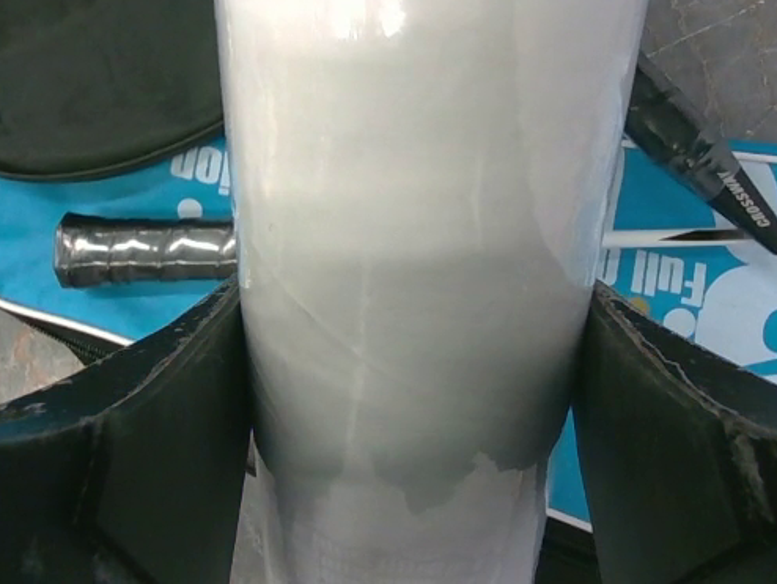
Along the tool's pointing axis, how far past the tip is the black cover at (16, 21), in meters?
The remaining forward travel before the fingers are even with the black cover at (16, 21) is 0.138 meters.
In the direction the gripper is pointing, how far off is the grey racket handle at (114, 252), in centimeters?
In the pointing direction, the distance still to close between the jaws and the grey racket handle at (114, 252) is 6.9 centimeters.
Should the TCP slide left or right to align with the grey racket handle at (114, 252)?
Horizontally, the grey racket handle at (114, 252) is offset from the gripper to the left.
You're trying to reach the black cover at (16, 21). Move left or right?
Relative to the end effector, the black cover at (16, 21) falls on the left.
